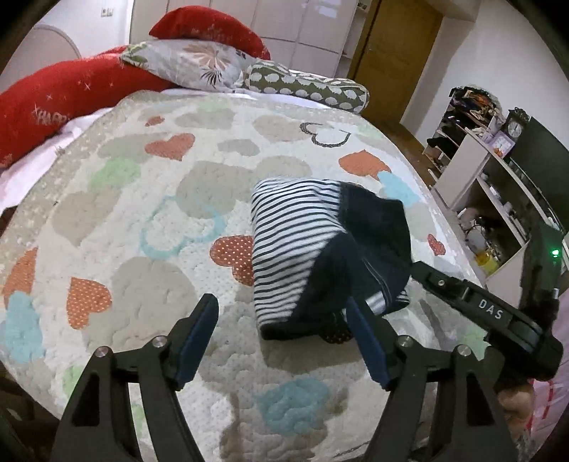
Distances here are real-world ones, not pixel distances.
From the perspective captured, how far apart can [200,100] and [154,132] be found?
0.631 ft

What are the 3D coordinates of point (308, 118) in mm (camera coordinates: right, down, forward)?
(66, -307, 497)

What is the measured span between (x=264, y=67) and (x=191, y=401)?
0.772m

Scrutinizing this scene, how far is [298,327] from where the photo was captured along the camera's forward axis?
0.493ft

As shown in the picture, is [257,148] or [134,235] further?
[257,148]

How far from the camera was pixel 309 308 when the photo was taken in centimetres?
15.4

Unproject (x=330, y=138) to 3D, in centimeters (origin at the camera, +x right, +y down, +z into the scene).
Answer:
(10.2, -21.4, 42.4)

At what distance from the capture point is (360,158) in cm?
39.1

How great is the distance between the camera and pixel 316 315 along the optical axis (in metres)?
0.152

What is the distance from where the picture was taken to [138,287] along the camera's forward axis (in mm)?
167

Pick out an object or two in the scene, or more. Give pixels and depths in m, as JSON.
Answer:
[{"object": "pants", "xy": [313, 256], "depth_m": 0.166}, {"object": "heart-patterned quilt", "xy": [160, 220], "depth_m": 0.219}, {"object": "green patterned bolster", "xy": [309, 85], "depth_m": 0.569}, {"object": "floral pillow", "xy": [188, 64], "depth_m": 0.453}]

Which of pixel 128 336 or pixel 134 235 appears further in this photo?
pixel 134 235

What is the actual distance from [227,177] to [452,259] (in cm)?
37.7

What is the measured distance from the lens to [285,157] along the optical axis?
0.343 meters

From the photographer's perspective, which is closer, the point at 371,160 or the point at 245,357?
the point at 245,357

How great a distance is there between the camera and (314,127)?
44.2 centimetres

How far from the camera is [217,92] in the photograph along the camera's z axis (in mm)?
536

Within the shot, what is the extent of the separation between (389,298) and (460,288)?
0.062 metres
